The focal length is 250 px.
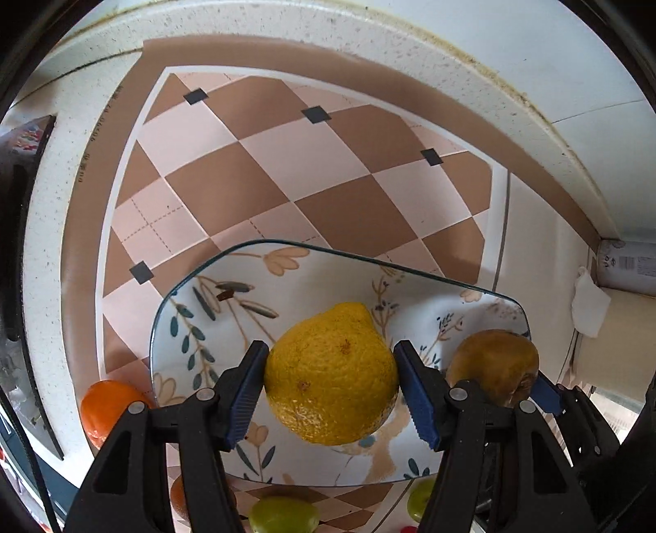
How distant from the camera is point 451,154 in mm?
152

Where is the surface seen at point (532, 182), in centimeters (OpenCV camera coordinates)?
(19.7, -9.4, 17.2)

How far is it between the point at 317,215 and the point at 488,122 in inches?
6.76

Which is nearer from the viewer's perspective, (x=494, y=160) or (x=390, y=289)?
(x=390, y=289)

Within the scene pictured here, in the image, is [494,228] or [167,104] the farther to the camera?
[494,228]

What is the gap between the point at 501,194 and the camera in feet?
0.54

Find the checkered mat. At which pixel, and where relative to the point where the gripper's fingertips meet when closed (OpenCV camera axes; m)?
(287, 164), offset (-0.024, -0.101, 0.003)

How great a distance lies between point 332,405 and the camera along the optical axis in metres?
0.08

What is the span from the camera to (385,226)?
14.9cm

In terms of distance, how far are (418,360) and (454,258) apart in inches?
3.75

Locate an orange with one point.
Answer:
(109, 406)

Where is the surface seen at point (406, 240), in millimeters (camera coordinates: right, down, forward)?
(48, -24, 152)

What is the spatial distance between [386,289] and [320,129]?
0.10m

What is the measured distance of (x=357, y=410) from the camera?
84 millimetres

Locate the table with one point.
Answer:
(49, 246)

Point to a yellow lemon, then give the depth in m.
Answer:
[331, 373], 0.086 m

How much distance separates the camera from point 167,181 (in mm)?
120

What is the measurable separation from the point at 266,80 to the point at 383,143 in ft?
0.29

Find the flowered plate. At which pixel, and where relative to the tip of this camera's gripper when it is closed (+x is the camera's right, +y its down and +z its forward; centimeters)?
[205, 295], offset (-6.2, -2.6, -1.6)

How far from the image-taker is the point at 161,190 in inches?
4.72

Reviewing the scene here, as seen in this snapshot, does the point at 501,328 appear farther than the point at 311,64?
Yes

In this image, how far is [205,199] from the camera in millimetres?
127
